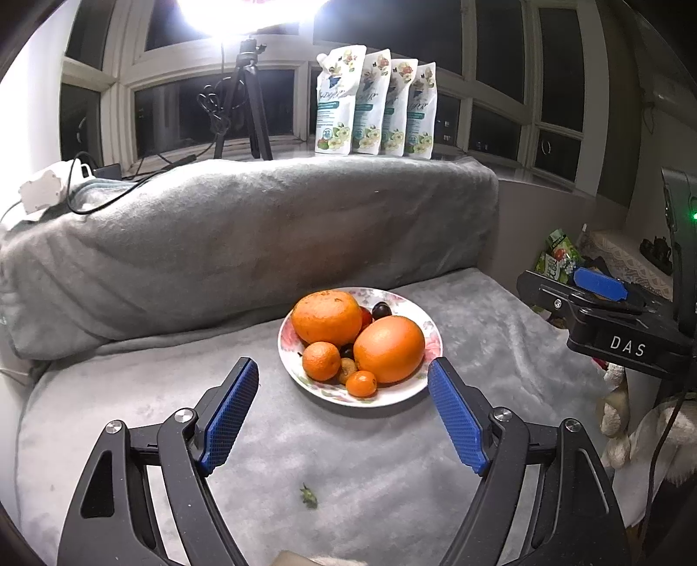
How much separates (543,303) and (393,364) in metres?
0.144

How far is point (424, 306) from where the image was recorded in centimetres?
37.9

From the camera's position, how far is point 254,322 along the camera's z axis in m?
0.339

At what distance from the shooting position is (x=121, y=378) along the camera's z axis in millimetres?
231

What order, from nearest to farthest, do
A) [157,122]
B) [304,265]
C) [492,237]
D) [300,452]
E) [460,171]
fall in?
1. [300,452]
2. [304,265]
3. [460,171]
4. [492,237]
5. [157,122]

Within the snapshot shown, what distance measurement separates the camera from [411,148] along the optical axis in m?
0.509

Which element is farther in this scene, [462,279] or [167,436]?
[462,279]

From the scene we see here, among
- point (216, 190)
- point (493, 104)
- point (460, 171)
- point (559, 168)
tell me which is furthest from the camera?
point (559, 168)

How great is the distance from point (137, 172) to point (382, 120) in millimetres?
853

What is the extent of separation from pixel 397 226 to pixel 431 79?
14.33 inches

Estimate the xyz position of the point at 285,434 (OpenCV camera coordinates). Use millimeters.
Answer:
(-53, 133, 216)

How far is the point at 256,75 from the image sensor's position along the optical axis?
0.275m

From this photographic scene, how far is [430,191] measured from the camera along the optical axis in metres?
0.352

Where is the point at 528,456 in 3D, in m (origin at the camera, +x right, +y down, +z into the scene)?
(0.059, 0.054, 0.058)

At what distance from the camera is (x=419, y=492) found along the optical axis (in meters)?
0.167

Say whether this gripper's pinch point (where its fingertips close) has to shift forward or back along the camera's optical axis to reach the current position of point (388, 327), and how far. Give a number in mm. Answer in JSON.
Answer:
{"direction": "forward", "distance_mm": 119}

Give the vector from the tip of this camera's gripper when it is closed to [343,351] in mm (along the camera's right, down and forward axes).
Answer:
(0, 31, 148)

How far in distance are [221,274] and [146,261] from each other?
0.089 m

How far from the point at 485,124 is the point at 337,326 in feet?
5.364

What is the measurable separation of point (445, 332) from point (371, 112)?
16.20 inches

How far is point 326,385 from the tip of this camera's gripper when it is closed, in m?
0.128

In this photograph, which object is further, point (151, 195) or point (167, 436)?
point (151, 195)

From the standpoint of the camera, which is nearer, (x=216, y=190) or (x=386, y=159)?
(x=216, y=190)

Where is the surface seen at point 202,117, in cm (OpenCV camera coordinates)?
(-53.4, -65.2, 75.7)

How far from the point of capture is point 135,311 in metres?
0.250

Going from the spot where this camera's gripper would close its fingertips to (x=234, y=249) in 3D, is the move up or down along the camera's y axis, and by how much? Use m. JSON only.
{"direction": "up", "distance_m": 0.077}

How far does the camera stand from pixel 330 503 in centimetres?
16.2
